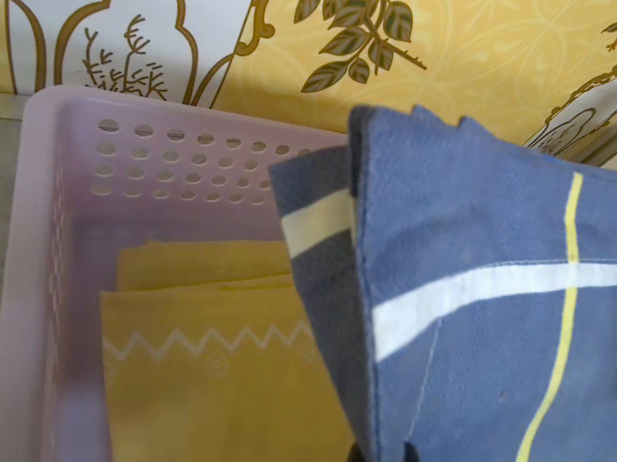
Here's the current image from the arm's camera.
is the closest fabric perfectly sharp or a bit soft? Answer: A bit soft.
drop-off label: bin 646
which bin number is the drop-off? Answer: bin 646
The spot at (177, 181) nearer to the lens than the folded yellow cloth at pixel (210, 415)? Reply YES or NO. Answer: NO.
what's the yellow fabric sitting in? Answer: The yellow fabric is in a light purple plastic basket.
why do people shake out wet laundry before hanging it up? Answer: It loosens creases so the fabric dries faster and with fewer wrinkles.
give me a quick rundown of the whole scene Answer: A blue fabric with white and yellow stripes is held up close to the camera, over a pale purple plastic basket. Folded yellow fabric with a white zigzag line lies in the basket. Behind it is a yellow and white patterned surface with brown leaf and scroll designs.
